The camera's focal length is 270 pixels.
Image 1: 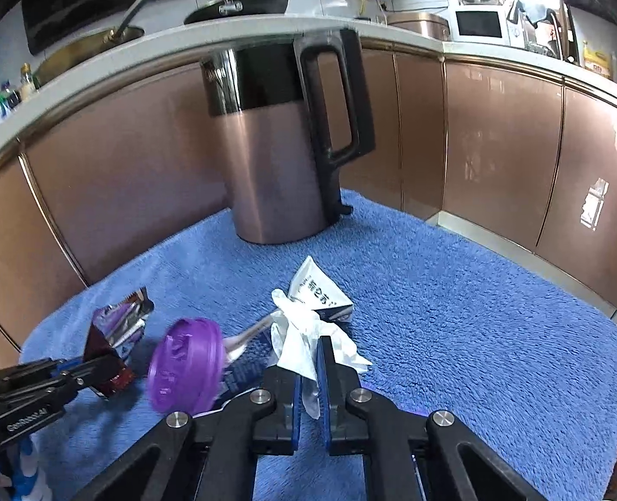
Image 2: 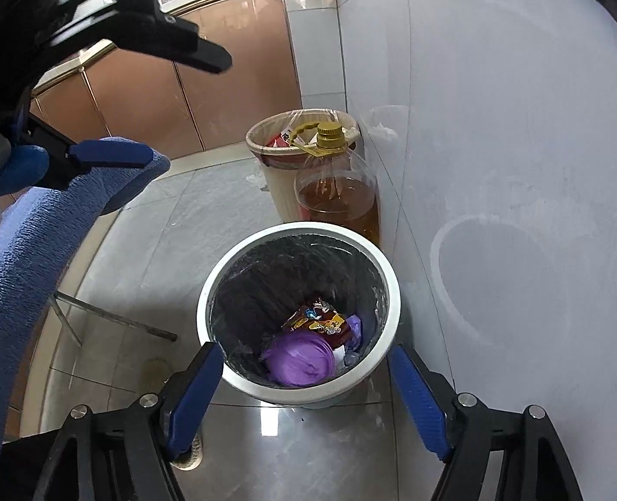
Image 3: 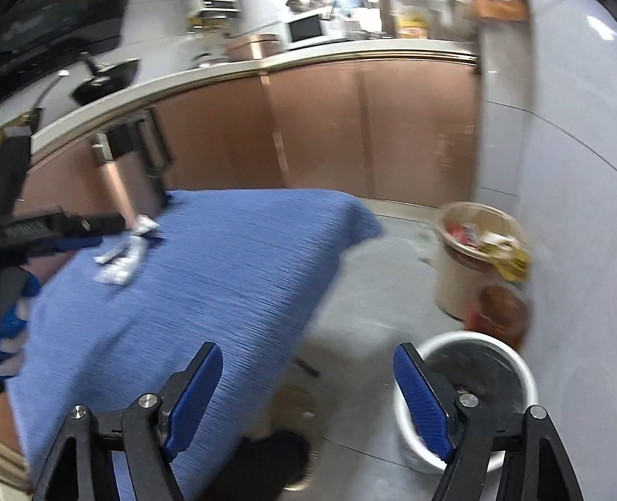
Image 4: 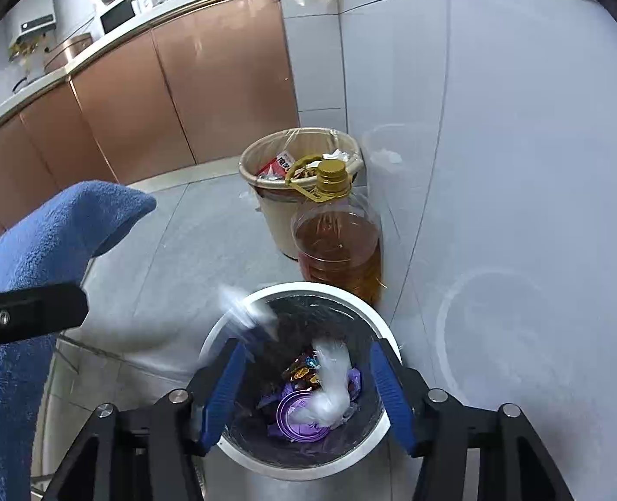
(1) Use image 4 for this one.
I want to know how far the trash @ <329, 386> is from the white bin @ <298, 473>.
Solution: about 179 mm
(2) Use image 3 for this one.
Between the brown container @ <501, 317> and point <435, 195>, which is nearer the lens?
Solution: the brown container @ <501, 317>
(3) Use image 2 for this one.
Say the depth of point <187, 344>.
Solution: about 569 mm
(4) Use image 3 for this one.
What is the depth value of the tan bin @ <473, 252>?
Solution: about 537 mm
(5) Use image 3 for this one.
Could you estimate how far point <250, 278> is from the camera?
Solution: about 291 mm
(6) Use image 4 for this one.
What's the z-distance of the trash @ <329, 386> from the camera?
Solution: about 375 mm
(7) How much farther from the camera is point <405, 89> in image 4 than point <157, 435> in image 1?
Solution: 185 mm
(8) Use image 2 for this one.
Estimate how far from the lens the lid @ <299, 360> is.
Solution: about 389 mm
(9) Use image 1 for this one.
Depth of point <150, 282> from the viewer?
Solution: about 299 mm
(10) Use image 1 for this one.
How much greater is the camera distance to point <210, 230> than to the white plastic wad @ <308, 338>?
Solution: about 272 mm
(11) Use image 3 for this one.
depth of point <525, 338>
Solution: about 435 mm
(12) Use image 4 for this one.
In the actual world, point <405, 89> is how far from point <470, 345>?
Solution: about 252 mm
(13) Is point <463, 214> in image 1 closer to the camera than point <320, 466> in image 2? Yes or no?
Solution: no
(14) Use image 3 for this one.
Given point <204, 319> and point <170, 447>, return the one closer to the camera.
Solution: point <170, 447>
